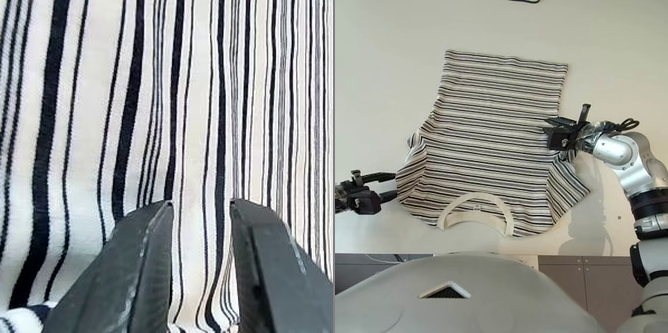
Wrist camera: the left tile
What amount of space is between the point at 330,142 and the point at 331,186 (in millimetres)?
28

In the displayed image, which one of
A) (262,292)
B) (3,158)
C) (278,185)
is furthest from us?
(278,185)

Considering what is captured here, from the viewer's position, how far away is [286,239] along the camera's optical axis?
0.07 m

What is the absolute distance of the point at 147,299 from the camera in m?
0.07

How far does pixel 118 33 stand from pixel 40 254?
6.7 cm

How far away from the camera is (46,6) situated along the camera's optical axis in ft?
0.31

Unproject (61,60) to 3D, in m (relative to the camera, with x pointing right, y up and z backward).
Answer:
(-0.027, 0.028, -0.096)

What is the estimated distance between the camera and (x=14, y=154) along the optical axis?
86 millimetres

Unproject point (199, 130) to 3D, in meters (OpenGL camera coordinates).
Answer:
(0.012, 0.014, -0.127)

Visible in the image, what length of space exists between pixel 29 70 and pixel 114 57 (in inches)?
1.01

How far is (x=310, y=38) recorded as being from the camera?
0.670ft

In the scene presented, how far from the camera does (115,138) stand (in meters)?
0.10

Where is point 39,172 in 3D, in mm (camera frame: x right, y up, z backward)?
(-31, -2, -88)

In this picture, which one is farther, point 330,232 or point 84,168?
point 330,232

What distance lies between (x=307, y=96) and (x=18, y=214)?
17.0cm

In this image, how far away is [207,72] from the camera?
13.4 cm

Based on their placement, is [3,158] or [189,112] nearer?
[3,158]

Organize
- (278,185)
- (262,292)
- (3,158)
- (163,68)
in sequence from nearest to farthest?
(262,292) < (3,158) < (163,68) < (278,185)

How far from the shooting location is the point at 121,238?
0.08 metres

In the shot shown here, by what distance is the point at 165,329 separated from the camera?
81 millimetres

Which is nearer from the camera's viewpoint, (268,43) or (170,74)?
(170,74)
